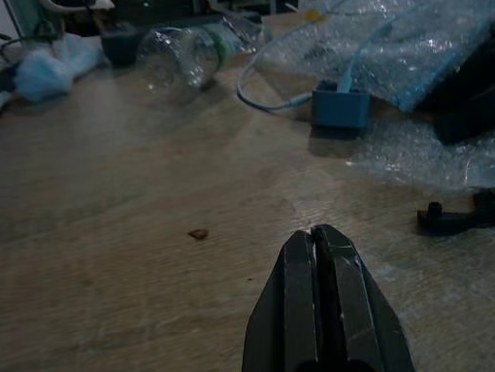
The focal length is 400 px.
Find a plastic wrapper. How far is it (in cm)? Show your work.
Location: (394, 39)
Endpoints: (282, 70), (493, 24)
Span in pixels = sqrt((493 - 282)^2 + (70 - 24)^2) = 216 px
Actual span: about 17.0 cm
Distance = focal length * actual span / span in pixels = 400 * 17.0 / 216 = 31.5 cm
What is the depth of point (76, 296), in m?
0.187
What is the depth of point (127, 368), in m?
0.157
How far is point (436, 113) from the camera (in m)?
0.291
